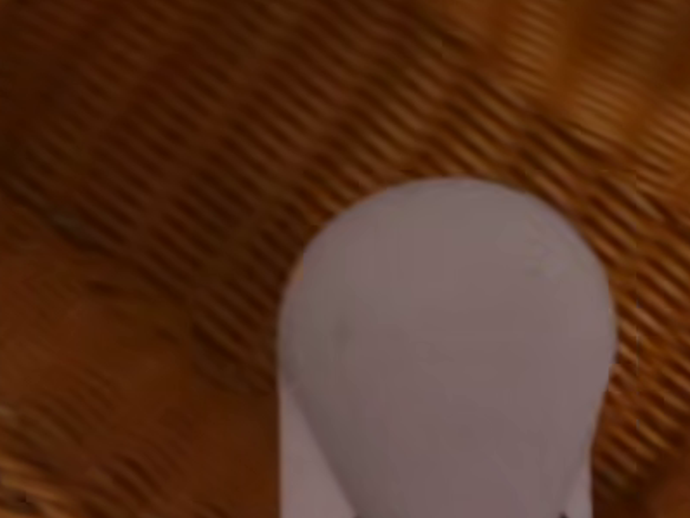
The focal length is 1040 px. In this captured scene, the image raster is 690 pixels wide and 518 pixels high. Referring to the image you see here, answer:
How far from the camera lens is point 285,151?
295 mm

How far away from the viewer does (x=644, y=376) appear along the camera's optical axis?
285mm

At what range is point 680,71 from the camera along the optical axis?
0.248 meters

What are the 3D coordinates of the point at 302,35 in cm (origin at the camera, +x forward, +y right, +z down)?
(29.4, -1.2, -6.3)

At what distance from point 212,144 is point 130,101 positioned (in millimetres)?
26

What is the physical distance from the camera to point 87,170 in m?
0.300

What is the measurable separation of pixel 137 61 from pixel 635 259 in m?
0.150

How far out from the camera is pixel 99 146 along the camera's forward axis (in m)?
0.300

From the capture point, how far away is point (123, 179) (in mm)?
299

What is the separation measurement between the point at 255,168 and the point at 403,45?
0.054m

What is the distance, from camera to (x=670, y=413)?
0.934 ft

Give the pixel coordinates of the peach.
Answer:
(441, 359)

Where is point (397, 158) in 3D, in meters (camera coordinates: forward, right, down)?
(0.292, 0.015, -0.028)

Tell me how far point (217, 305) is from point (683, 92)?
137mm

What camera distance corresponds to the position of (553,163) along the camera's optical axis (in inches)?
11.30
